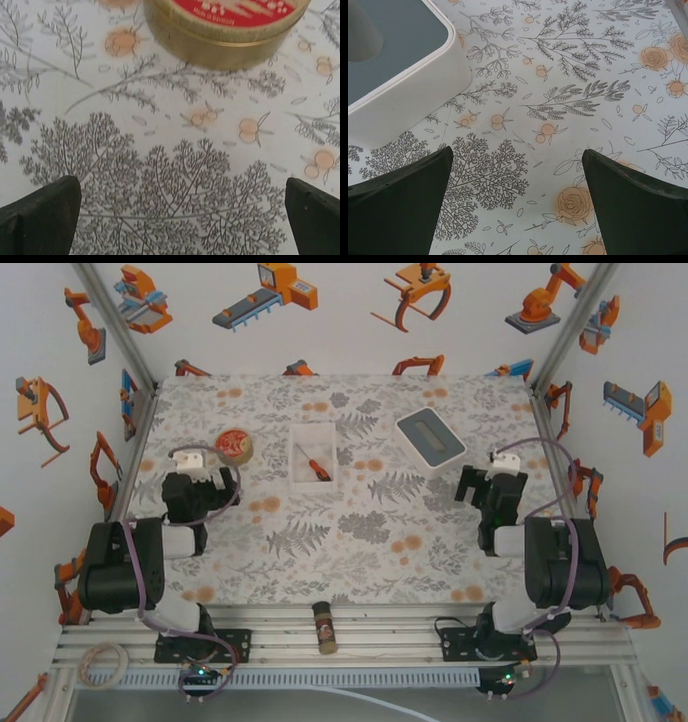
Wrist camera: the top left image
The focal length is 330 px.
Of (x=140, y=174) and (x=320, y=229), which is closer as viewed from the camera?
(x=320, y=229)

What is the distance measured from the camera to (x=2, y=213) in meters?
0.10

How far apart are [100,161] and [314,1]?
181mm

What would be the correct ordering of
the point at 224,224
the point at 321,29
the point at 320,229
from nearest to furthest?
the point at 320,229 → the point at 224,224 → the point at 321,29

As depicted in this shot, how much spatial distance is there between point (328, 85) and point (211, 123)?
0.08 meters

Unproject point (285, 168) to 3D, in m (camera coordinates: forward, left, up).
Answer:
(0.188, -0.067, -0.024)

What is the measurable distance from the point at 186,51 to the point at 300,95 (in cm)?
7.6

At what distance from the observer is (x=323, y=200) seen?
0.369 feet

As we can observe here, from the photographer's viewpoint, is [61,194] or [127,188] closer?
[61,194]

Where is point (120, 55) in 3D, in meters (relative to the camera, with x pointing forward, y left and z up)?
(0.205, 0.030, 0.044)

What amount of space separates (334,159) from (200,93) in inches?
3.46

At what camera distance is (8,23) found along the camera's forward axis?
20.8cm

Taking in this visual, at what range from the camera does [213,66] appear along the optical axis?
7.97 inches

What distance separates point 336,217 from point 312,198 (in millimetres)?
18

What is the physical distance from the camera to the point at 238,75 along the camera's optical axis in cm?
20.7

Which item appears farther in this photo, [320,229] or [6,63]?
[6,63]

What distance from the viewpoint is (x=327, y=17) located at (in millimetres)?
227

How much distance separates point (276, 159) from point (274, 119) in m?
0.03

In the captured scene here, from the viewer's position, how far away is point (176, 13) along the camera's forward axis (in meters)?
0.17

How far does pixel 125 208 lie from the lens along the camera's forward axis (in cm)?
17.5

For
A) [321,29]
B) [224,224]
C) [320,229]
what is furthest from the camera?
[321,29]

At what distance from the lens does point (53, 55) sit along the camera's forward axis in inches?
7.97

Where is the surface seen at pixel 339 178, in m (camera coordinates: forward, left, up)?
(0.188, -0.098, -0.030)
